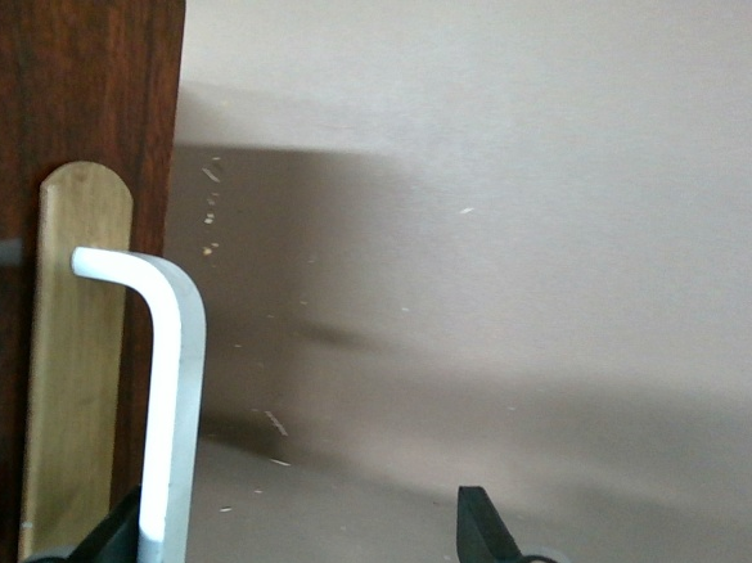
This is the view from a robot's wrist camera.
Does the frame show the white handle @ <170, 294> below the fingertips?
No

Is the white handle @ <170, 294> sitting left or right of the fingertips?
Left

